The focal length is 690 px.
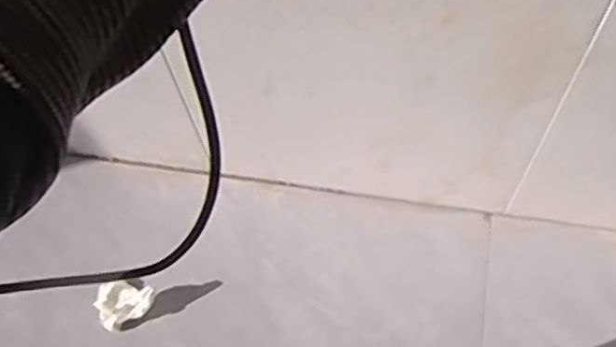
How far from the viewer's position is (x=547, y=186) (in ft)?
2.684

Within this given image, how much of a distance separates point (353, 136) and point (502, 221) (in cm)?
25.4

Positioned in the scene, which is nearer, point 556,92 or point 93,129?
point 556,92

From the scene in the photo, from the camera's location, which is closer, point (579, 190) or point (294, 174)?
point (579, 190)

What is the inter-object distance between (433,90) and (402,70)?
43 millimetres

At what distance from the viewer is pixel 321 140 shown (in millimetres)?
821

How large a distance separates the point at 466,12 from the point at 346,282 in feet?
1.377

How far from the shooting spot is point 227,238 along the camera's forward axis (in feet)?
2.937

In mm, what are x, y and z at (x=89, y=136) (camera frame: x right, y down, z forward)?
(-284, -48, 944)

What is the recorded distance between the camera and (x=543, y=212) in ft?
2.891

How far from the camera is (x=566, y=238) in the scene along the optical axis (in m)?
0.884

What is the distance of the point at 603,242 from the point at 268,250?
43.9 centimetres

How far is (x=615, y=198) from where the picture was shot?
81.1cm

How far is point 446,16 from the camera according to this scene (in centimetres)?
57.8

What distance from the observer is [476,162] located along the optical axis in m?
0.798

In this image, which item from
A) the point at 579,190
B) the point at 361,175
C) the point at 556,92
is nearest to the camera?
the point at 556,92

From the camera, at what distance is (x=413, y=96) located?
0.695 m

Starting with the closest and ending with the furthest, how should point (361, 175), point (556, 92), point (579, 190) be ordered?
1. point (556, 92)
2. point (579, 190)
3. point (361, 175)

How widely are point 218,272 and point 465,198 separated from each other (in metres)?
0.328

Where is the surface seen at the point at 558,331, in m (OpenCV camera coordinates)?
(0.310, 0.196, 0.830)

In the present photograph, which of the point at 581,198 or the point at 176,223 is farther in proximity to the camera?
the point at 176,223

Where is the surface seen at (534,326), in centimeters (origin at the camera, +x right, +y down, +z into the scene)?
(28.1, 19.1, 83.7)

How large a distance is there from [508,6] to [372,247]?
42.8 centimetres
